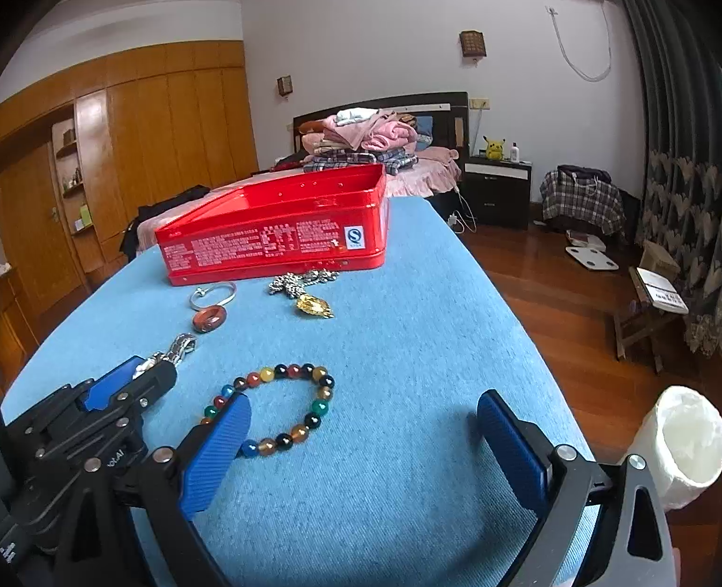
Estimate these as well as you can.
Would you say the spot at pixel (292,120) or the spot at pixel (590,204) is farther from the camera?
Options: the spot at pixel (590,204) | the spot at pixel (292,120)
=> the spot at pixel (292,120)
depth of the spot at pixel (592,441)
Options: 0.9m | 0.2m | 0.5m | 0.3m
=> 0.5m
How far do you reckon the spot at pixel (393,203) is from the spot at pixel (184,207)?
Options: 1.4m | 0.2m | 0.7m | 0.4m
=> 1.4m
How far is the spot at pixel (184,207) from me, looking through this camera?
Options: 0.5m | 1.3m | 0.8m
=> 1.3m
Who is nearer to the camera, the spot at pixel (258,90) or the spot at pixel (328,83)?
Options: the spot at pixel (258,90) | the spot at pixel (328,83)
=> the spot at pixel (328,83)
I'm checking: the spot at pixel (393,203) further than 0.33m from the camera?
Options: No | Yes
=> Yes
